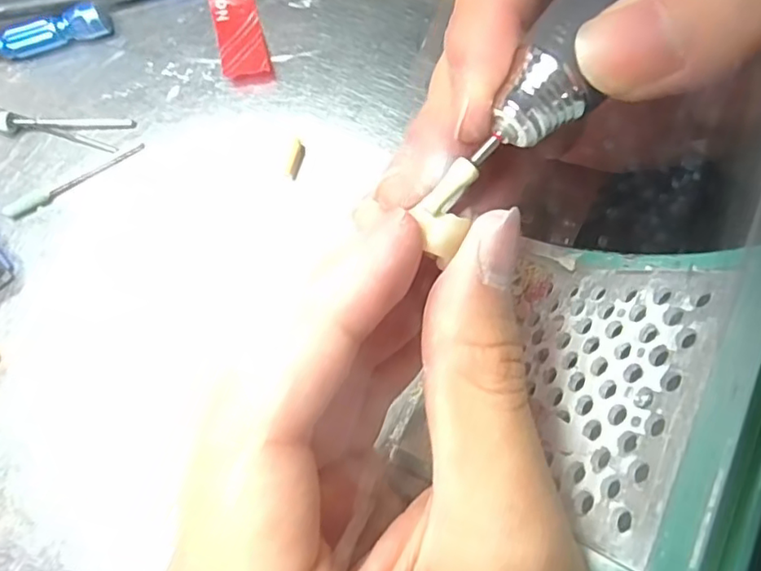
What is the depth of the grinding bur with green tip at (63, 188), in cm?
19.3
